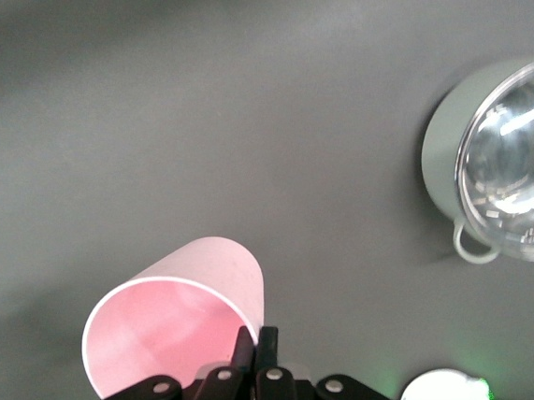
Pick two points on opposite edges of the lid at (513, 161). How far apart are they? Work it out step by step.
Physical size ≈ 21.8 cm
Endpoints: (513, 75), (513, 255)
Size in pixels = 255 - 75 = 180 px
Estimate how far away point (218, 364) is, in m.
0.132
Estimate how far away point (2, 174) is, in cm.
58.3
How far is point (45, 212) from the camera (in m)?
0.604
